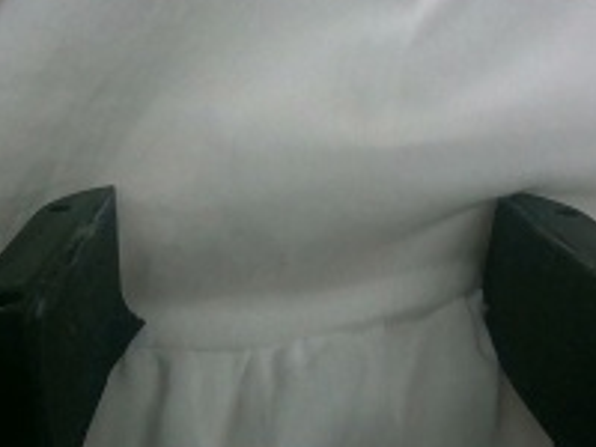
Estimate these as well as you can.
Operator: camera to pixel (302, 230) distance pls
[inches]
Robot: Around 4 in.
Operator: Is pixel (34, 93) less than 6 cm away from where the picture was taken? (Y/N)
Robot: N.
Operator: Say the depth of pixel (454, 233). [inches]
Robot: It's 4 in away.
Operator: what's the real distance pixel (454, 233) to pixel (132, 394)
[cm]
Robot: Roughly 5 cm.
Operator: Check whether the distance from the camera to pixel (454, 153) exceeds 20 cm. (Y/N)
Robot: N.
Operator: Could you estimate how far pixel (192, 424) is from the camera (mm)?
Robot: 92 mm, roughly.
